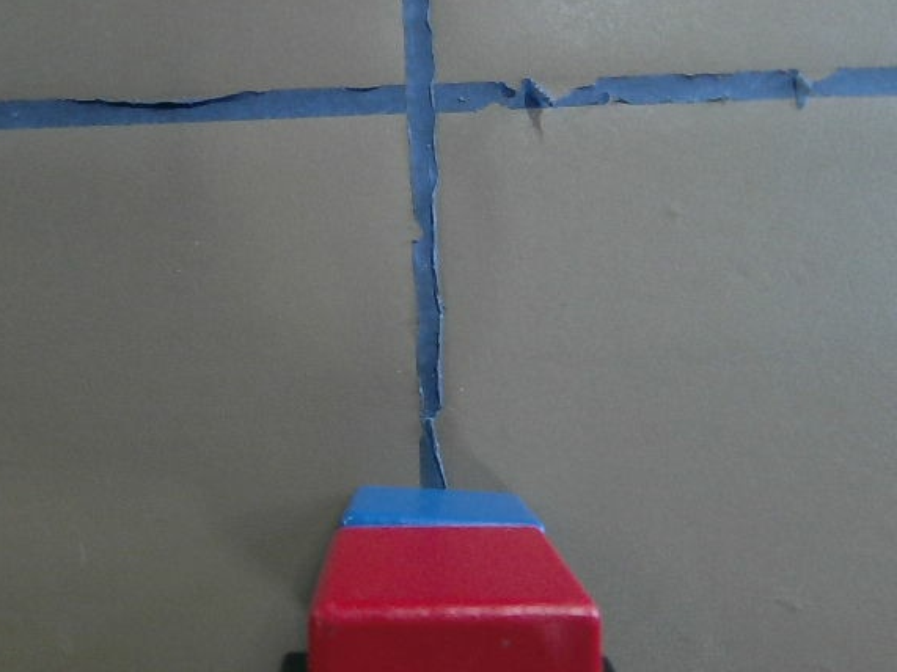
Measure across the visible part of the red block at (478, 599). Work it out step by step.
Actual size ≈ 5.3 cm
Edge pixels: (314, 599), (593, 599)
Size in the image = 593 − 314 = 279 px
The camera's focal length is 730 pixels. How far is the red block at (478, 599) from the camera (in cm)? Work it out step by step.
Depth = focal length × actual size ÷ size in the image = 730 × 5.3 ÷ 279 = 13.9 cm
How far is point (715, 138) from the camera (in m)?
0.241
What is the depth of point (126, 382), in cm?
23.5
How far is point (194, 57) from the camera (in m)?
0.246
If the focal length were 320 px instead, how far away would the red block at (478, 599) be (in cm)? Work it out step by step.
Depth = focal length × actual size ÷ size in the image = 320 × 5.3 ÷ 279 = 6.1 cm
